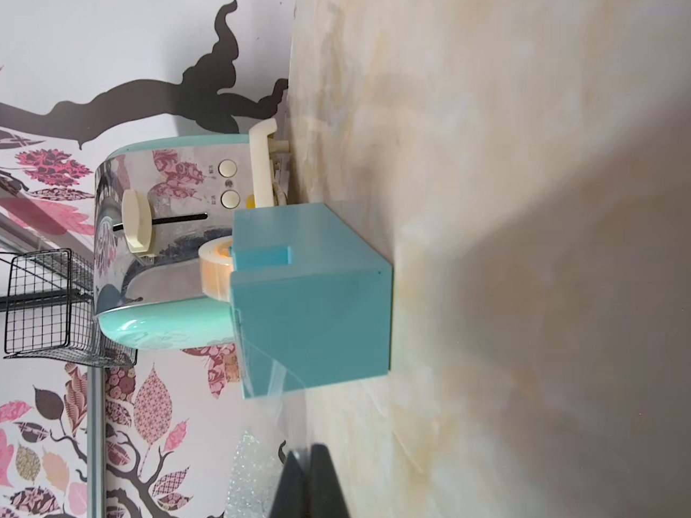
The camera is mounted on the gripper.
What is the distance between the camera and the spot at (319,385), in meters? 0.137 m
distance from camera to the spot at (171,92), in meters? 0.385 m
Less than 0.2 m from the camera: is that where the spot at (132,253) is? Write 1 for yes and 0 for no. 0
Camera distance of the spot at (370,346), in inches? 5.4 in
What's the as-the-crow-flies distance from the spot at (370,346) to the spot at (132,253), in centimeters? 23.7 cm
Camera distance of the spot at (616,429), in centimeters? 5.7 cm
